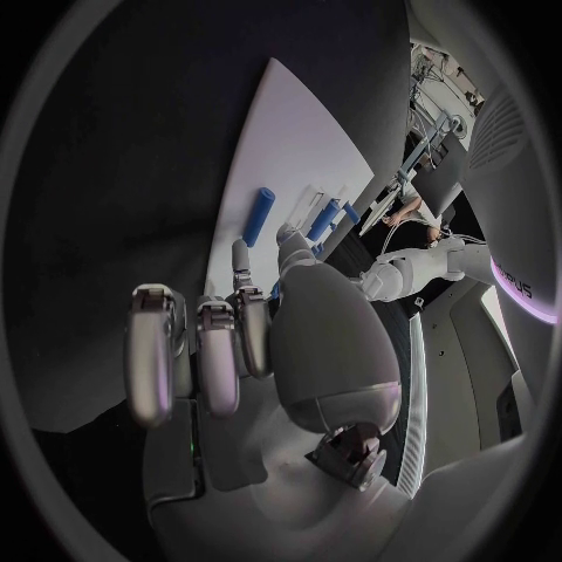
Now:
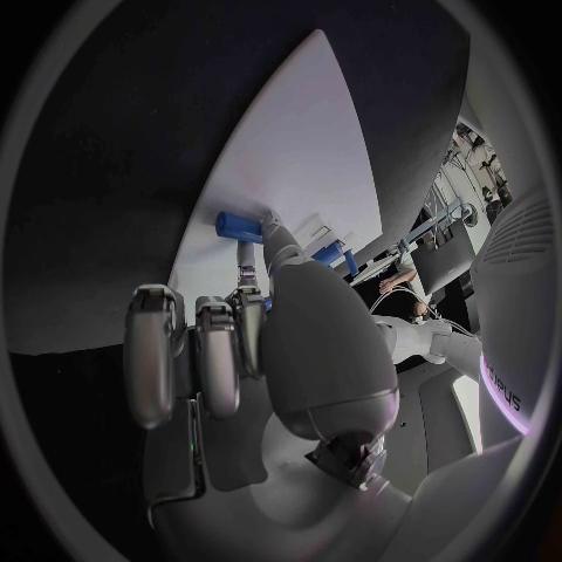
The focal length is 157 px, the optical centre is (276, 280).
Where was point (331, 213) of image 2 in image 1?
[321, 180]
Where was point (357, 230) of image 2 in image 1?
[349, 183]
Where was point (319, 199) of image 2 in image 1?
[307, 175]
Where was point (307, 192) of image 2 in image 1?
[296, 175]
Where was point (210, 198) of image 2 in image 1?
[226, 214]
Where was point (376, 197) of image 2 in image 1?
[356, 149]
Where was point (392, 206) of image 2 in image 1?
[375, 148]
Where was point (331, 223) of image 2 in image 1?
[323, 186]
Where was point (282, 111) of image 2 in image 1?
[263, 131]
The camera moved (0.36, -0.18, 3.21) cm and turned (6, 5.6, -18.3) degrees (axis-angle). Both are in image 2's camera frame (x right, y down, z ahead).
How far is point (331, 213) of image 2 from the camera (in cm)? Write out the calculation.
Same point in image 1: (321, 180)
Lens distortion: too large to triangulate
Estimated depth ≈ 16.9 cm
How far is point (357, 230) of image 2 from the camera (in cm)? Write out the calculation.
Same point in image 1: (349, 183)
Lens distortion: too large to triangulate
Estimated depth ≈ 24.4 cm
